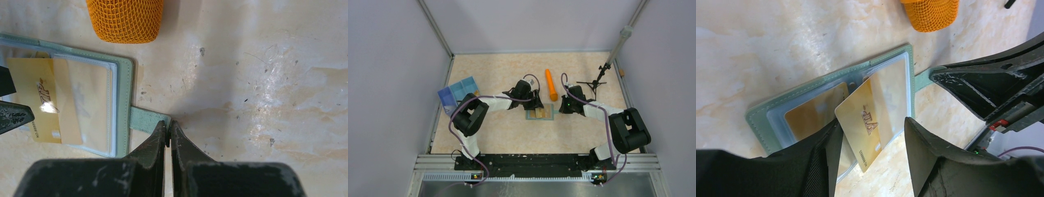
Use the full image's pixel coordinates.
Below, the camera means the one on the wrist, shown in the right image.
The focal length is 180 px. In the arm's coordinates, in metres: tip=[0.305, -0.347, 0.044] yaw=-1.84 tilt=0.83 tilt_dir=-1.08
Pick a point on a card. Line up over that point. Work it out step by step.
Card: at (860, 127)
Going straight down, the gripper lands at: (864, 117)
Error right in the picture ~ -0.006 m
Error up in the picture ~ -0.008 m
Picture right, in the arm's axes = (cos(yaw), sin(yaw)) = (cos(-1.84), sin(-1.84)) = (-0.266, -0.964)
Picture up, in the arm's axes = (-sin(yaw), cos(yaw)) = (0.964, -0.266)
Move = error right * picture right + error up * picture up = -0.006 * (-0.266, -0.964) + (-0.008) * (0.964, -0.266) = (-0.006, 0.008) m
New position = tip + move = (0.305, -0.347) + (-0.006, 0.008) = (0.299, -0.339) m
Length of the move = sqrt((-0.006)**2 + 0.008**2) = 0.010 m
Lined up to begin with (within 0.02 m)? 0.010 < 0.02, so yes
